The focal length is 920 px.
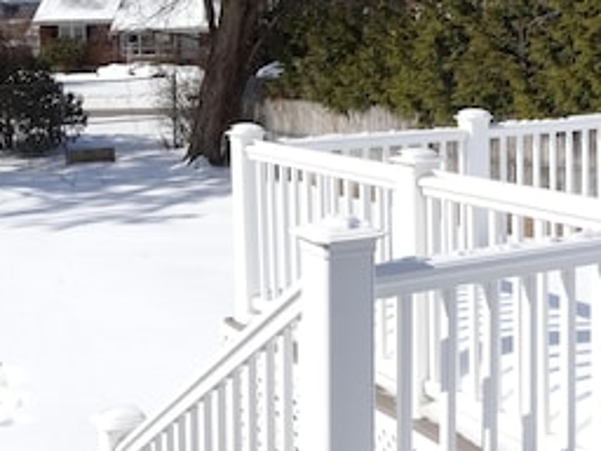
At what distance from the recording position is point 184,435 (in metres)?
3.12

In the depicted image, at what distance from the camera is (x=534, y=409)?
8.54 ft

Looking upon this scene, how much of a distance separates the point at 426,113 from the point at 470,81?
3.30 ft

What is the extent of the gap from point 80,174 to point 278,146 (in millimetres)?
7904

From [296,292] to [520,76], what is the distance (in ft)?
23.0

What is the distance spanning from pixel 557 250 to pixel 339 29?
968 centimetres

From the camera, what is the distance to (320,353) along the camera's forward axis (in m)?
2.26

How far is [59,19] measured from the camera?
40785mm

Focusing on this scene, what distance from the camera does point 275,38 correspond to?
12.9 metres

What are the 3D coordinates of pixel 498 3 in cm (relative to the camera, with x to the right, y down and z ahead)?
(200, -223, 905)

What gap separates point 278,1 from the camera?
43.4ft

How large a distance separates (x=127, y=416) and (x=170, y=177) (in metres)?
8.25

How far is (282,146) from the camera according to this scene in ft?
15.1

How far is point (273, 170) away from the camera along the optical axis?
4.71m

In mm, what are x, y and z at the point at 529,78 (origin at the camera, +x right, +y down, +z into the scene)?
(2212, -1423, 8787)

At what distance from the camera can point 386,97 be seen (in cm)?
1093

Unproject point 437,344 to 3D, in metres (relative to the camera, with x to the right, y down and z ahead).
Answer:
(0.53, 0.45, 3.66)

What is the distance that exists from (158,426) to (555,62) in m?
6.37
